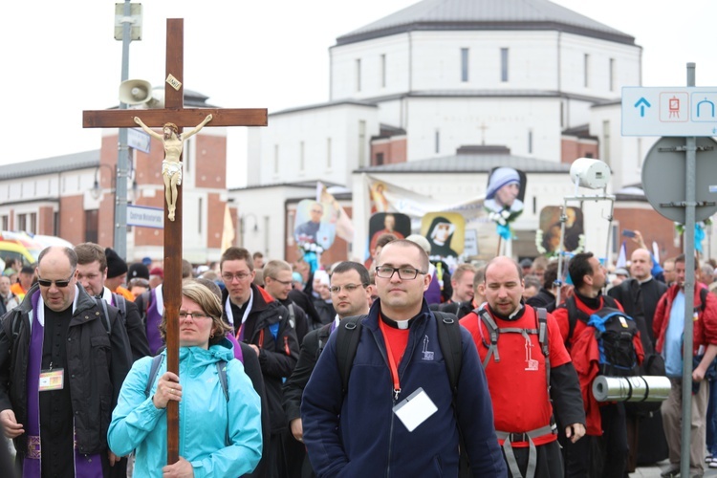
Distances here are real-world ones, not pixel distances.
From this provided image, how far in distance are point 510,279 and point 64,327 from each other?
2.50 m

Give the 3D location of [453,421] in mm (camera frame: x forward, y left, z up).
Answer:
(7349, -391, -749)

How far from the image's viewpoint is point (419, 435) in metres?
7.13

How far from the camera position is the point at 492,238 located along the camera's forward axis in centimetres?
4611

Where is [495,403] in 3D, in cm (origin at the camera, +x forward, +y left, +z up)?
(991, -76, -91)

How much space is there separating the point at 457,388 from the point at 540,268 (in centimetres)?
1852

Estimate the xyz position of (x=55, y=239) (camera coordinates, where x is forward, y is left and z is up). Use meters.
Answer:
(45.82, 7.75, -0.01)

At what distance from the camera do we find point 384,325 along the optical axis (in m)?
7.44

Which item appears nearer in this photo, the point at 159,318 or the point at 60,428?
the point at 60,428

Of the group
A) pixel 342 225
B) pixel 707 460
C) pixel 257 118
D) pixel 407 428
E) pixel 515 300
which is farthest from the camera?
pixel 342 225

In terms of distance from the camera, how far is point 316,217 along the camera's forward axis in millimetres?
42053

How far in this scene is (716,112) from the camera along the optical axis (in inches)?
529

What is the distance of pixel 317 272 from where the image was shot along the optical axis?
22.8 metres

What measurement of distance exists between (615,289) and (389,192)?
21669 millimetres

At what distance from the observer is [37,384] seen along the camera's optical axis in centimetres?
971

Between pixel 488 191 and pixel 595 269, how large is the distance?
1705 cm

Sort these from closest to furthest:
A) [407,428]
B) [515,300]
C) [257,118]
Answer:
[407,428] → [257,118] → [515,300]

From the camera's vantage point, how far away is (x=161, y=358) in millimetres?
8094

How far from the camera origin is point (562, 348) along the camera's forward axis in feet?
33.6

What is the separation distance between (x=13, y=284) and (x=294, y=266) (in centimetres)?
500

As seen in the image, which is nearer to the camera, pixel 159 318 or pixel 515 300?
pixel 515 300

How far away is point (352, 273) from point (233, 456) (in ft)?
10.9

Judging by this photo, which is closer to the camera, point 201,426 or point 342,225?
point 201,426
